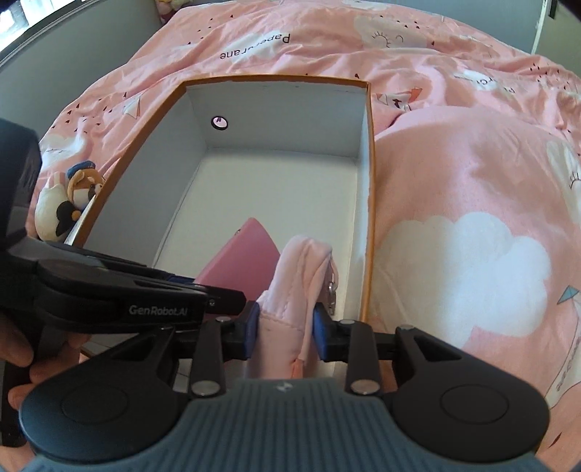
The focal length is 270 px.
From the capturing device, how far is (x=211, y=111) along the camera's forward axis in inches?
12.04

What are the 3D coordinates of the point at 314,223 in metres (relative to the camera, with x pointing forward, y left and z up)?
(0.293, -0.032, 0.022)

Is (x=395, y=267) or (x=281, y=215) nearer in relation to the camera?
(x=395, y=267)

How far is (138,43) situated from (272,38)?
1625 millimetres

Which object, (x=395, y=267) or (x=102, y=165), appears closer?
(x=395, y=267)

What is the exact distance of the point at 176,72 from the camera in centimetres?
50.9

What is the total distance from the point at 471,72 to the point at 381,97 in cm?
31.6

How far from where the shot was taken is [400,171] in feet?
0.77

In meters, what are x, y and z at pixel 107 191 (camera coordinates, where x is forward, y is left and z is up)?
(0.198, 0.156, 0.046)

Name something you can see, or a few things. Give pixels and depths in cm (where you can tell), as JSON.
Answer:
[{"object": "soft pale pink pouch", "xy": [301, 283]}, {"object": "plush toy", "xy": [69, 203], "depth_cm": 28.6}, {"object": "bedspread", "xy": [472, 218], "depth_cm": 16.3}]

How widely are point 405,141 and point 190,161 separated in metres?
0.26

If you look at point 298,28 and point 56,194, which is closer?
point 56,194

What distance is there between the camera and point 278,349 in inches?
4.44

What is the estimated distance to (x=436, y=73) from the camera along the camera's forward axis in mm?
409

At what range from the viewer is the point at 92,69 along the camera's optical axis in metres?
1.07

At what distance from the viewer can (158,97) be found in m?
0.45

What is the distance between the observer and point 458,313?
132 millimetres

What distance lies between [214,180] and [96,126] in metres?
0.39
